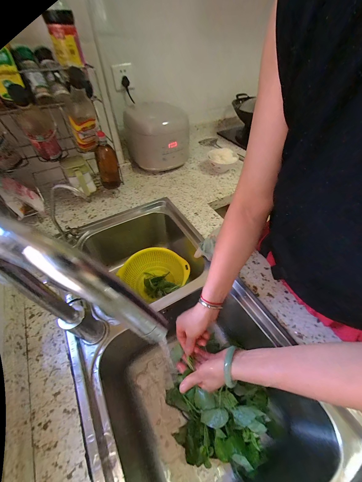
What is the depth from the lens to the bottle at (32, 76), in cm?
44.1
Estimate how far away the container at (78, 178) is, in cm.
62.0
